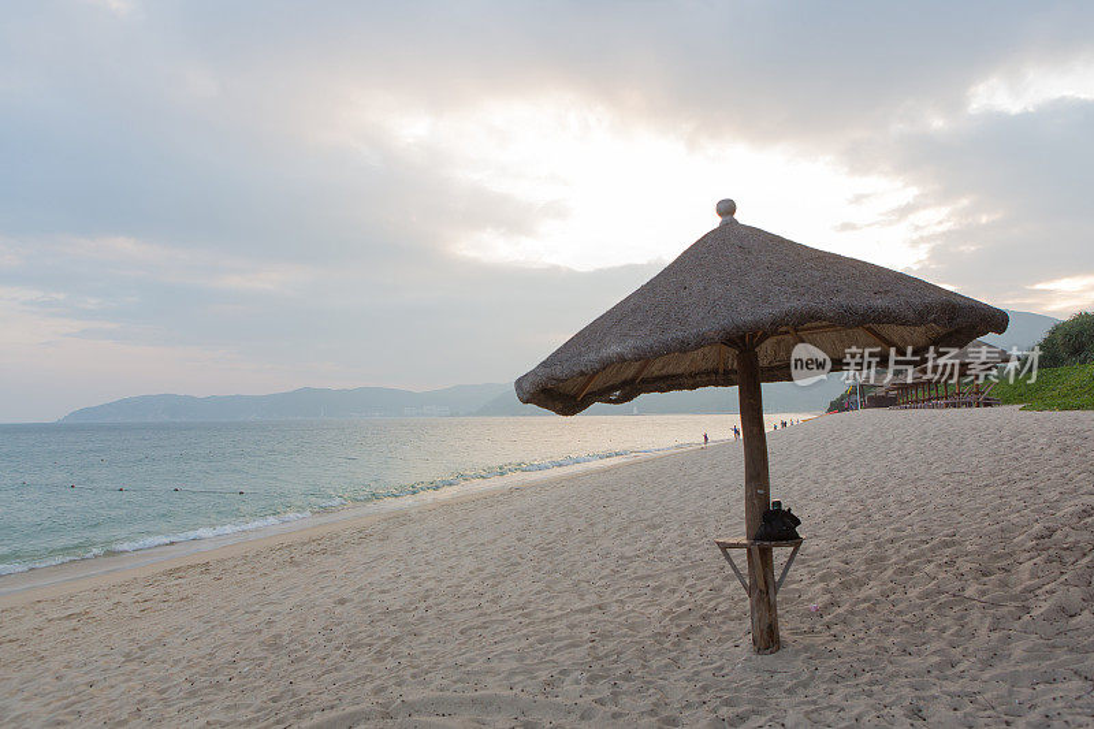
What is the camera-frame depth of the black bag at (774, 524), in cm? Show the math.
Edge pixels: (754, 536), (800, 536)
Physical span across the view ≈ 30.2 cm
Span in pixels = 800 - 754 = 46 px
Focal length ≈ 570 px
Depth = focal length × physical span / span in pixels = 570 × 30.2 / 46 = 374.2 cm
